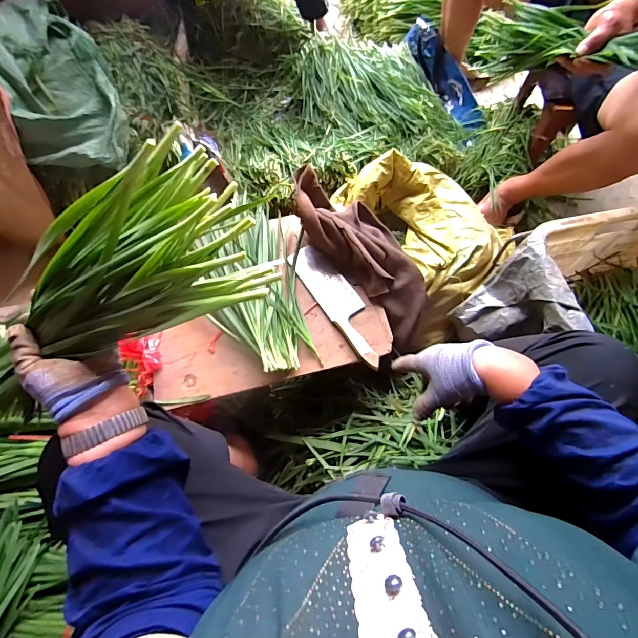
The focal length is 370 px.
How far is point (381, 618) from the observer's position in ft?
0.777

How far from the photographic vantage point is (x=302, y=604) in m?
0.251

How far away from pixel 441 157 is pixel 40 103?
1.034 meters

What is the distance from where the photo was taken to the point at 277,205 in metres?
1.058

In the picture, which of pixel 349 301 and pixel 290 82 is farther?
pixel 290 82

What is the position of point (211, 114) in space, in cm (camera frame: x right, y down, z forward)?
(-35.6, -68.8, 122.3)

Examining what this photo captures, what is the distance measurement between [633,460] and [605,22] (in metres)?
0.725

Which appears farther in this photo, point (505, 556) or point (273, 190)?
point (273, 190)

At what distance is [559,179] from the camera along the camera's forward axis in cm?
84.7

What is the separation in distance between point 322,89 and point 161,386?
99.5cm

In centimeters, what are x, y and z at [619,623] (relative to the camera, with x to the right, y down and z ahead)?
(16.5, 16.6, 20.4)

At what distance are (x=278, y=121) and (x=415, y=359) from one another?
1.081 metres

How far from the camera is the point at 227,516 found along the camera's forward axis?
458mm

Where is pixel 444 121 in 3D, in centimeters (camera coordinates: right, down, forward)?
(41.2, -65.0, 116.4)

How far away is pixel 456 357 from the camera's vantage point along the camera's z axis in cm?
43.4

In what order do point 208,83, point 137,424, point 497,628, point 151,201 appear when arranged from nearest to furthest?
point 497,628
point 151,201
point 137,424
point 208,83

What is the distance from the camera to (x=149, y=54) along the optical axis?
107.2 cm

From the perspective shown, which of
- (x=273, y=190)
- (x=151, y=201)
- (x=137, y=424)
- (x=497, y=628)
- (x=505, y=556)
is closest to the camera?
(x=497, y=628)

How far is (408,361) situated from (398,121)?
2.973 ft

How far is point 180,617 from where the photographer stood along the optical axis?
33.4 centimetres

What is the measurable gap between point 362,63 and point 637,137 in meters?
0.809

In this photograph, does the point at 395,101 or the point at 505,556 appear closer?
the point at 505,556

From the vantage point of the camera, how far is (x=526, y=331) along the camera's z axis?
0.720 meters
